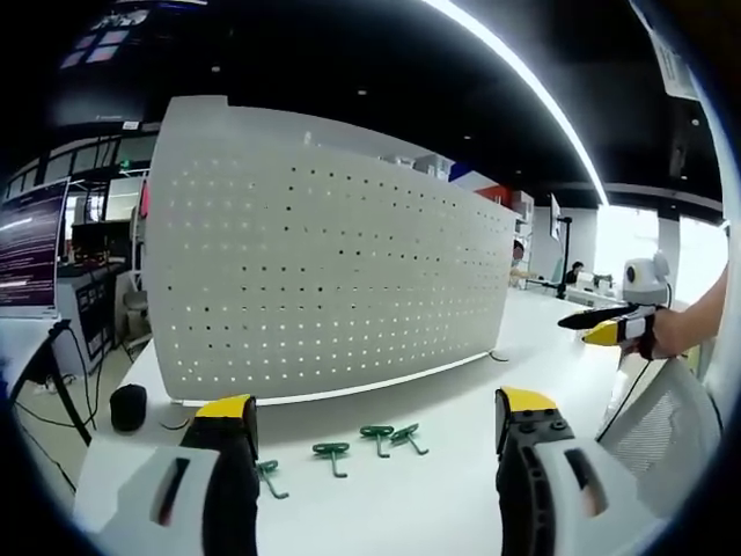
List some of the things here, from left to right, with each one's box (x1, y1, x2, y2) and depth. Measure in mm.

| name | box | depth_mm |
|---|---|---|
| white pegboard | [146, 105, 514, 400] | 291 |
| green metal hook | [256, 460, 289, 499] | 183 |
| green metal hook | [313, 442, 350, 478] | 239 |
| green metal hook | [360, 425, 394, 459] | 278 |
| green metal hook | [390, 424, 430, 455] | 280 |
| monitor | [550, 193, 560, 242] | 1654 |
| monitor | [551, 256, 564, 284] | 1842 |

